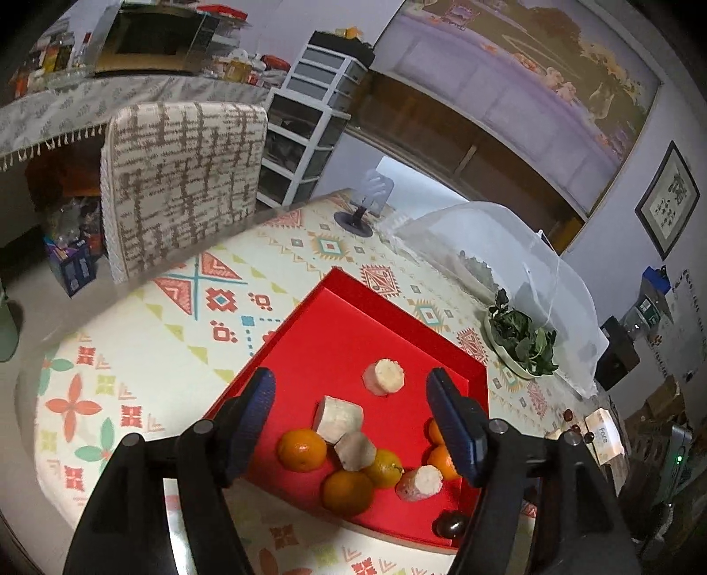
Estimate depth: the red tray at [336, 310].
30.9 centimeters
